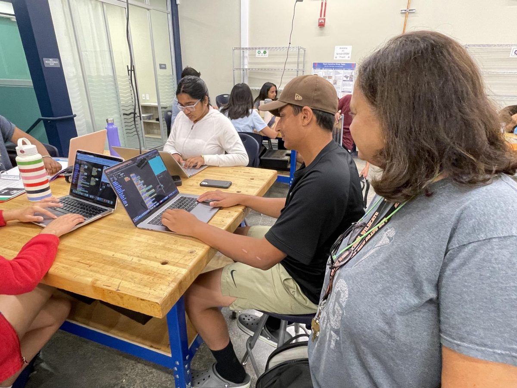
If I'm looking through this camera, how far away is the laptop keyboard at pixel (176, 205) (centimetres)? I'd say 123.7 centimetres.
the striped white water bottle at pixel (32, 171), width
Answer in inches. Close to 3.6 inches.
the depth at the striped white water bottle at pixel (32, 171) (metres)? Looks like 1.202 metres.
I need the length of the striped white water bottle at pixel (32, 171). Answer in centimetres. It's 22.6 centimetres long.
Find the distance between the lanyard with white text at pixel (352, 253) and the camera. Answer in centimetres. Looks like 75.8 centimetres.
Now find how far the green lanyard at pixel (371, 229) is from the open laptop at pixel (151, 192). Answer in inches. About 30.2 inches apart.
